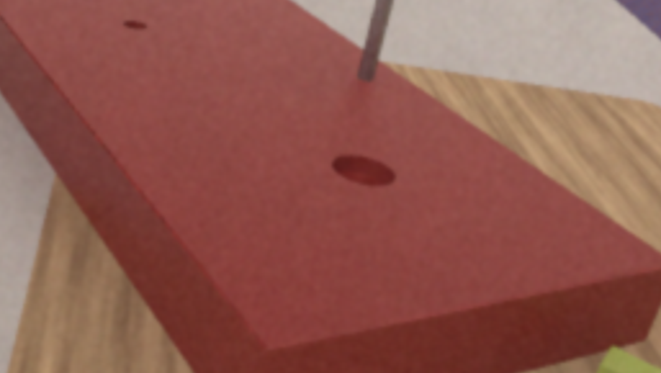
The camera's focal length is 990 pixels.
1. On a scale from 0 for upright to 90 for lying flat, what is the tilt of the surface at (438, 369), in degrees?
0
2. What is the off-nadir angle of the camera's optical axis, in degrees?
63
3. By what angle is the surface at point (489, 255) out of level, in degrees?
0
